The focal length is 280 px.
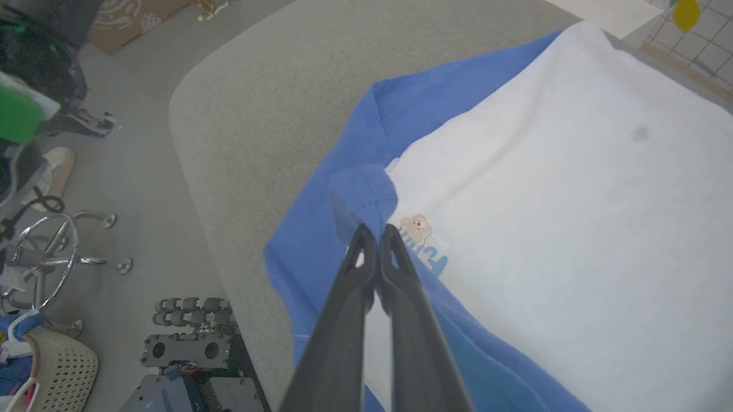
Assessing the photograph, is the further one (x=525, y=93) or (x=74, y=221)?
(x=74, y=221)

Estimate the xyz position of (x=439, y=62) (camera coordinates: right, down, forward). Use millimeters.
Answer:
(82, -160, 312)

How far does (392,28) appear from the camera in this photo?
0.353 m

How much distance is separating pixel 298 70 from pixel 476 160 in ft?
0.832

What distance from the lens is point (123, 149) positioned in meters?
1.145

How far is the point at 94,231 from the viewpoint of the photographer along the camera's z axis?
0.996 m

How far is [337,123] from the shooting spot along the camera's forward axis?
12.03 inches

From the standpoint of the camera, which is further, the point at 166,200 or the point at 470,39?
the point at 166,200

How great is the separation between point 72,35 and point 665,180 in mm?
500

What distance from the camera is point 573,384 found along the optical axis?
16.7 cm

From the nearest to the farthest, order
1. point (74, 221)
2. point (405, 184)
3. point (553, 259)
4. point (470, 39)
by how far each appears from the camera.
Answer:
point (553, 259) < point (405, 184) < point (470, 39) < point (74, 221)

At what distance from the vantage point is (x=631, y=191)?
8.17 inches

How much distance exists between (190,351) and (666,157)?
69.9 cm

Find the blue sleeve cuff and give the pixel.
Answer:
(361, 192)

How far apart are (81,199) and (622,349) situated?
1.591m

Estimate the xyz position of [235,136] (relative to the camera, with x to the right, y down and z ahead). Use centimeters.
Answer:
(-15.9, -8.4, 34.1)

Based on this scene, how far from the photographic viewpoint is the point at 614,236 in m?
0.197

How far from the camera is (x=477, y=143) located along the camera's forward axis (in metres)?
0.245
